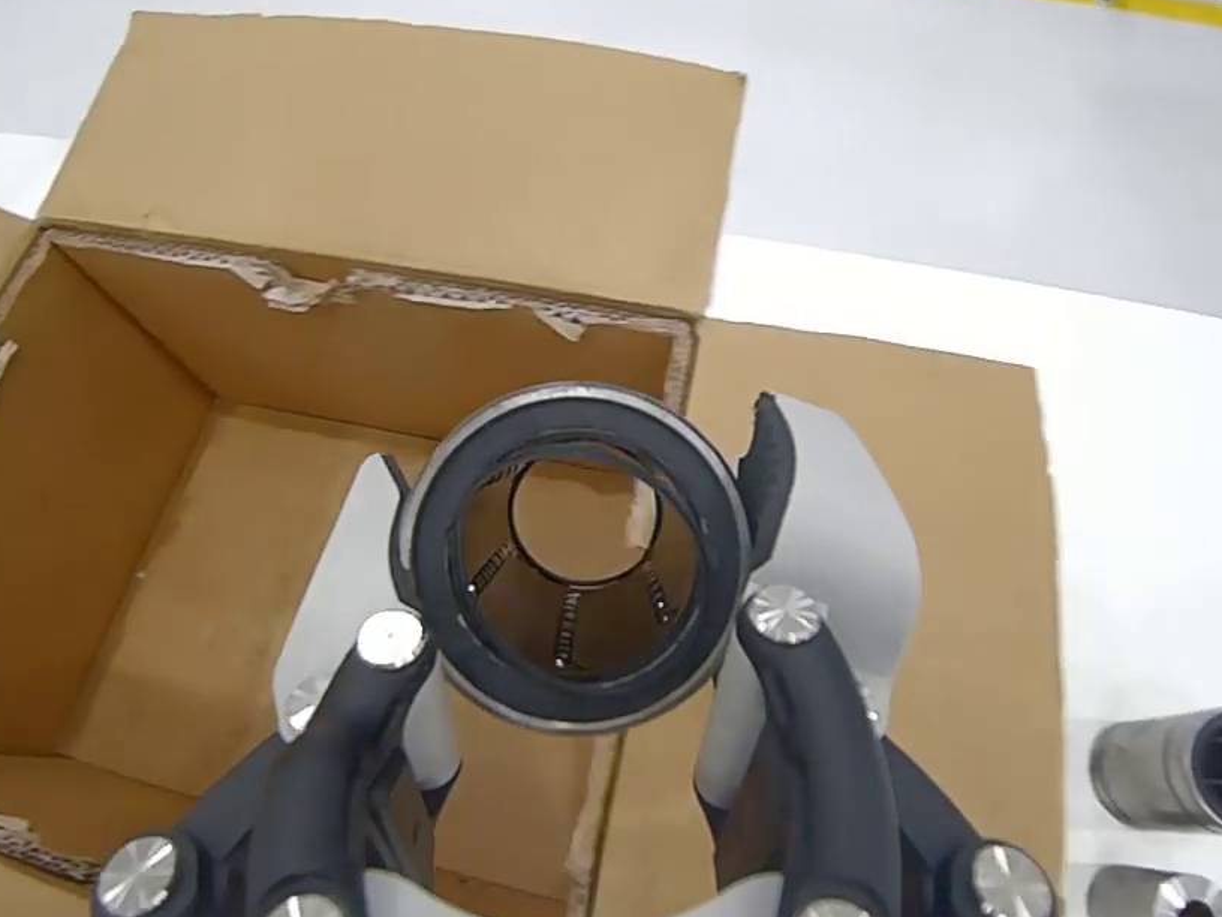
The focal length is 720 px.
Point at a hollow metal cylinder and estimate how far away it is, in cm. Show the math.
Pixel: (1216, 770)
Edge pixels: (1193, 712), (1193, 827)
Apparent span = 827 − 712 = 115 px
Actual span ≈ 4.8 cm
Depth = focal length × actual span / apparent span = 720 × 4.8 / 115 = 30.1 cm
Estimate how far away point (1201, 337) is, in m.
0.431
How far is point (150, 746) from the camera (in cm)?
36.6
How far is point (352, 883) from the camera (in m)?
0.064
